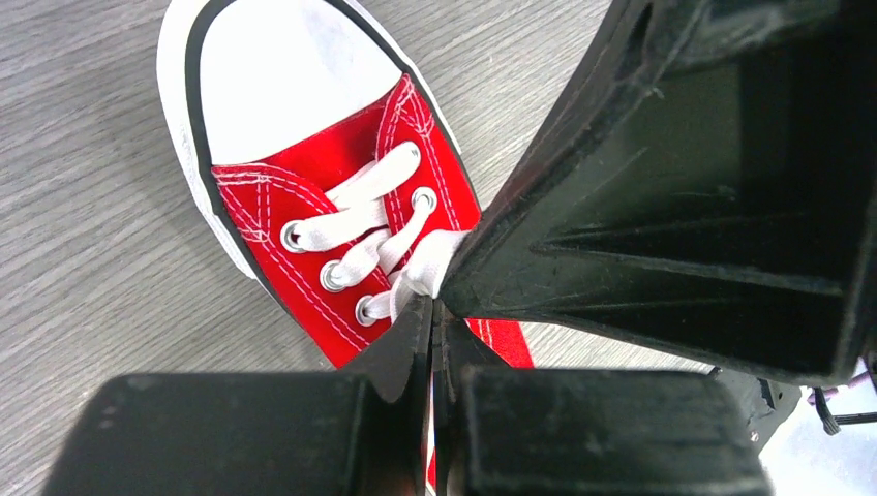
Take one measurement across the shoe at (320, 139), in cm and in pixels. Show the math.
True span ≈ 8.3 cm
Endpoints: (206, 219), (418, 72)
Span in the image = √((418 − 206)² + (219 − 72)²) = 258 px
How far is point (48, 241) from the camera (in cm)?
13.8
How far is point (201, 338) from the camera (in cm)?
16.2
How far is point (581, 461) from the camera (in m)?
0.030
